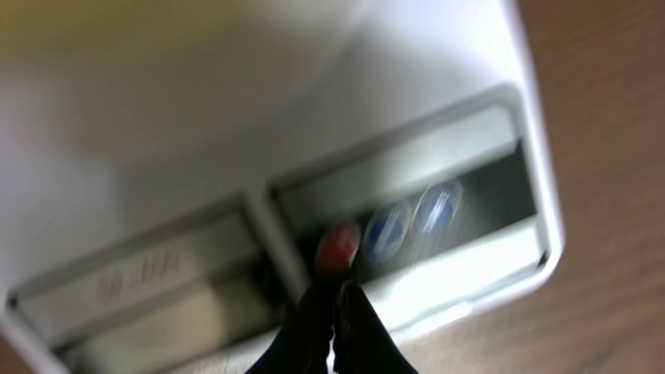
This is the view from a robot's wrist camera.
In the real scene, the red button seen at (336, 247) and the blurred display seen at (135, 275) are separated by 2 inches, point to point.
